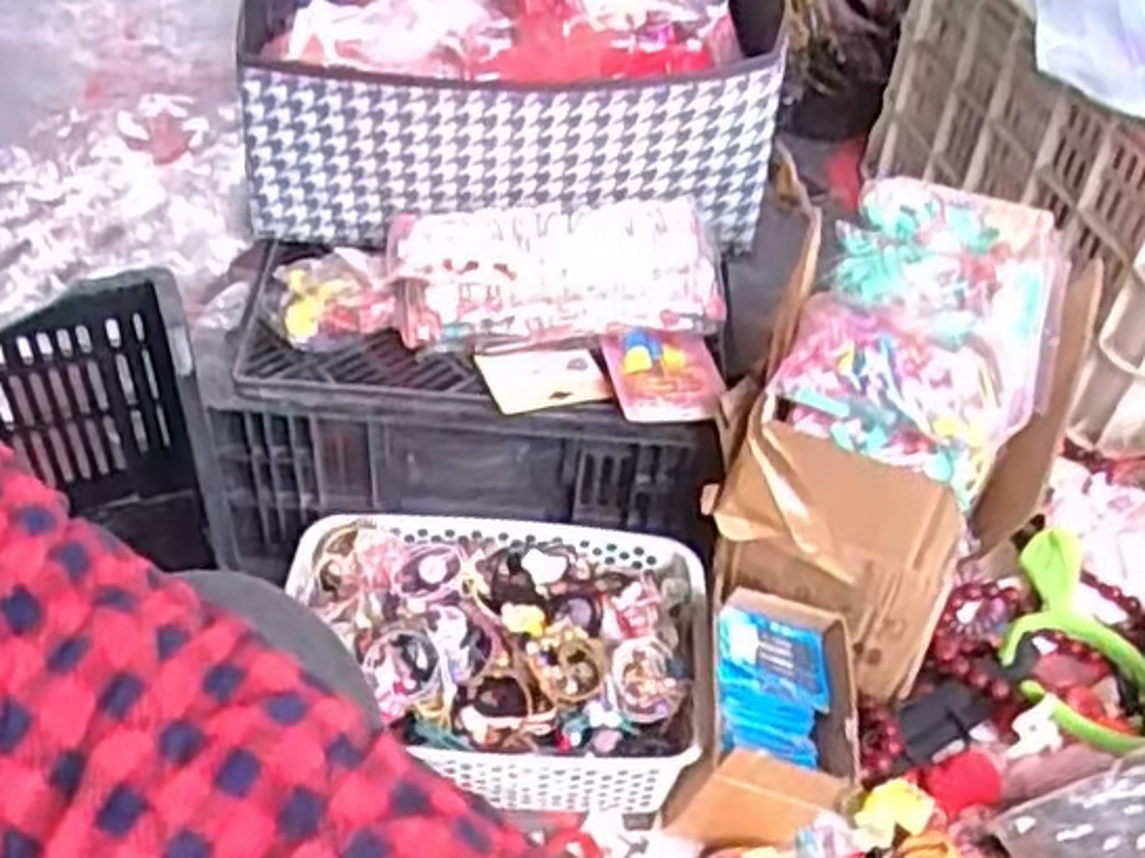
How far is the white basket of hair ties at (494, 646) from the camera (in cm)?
86.7
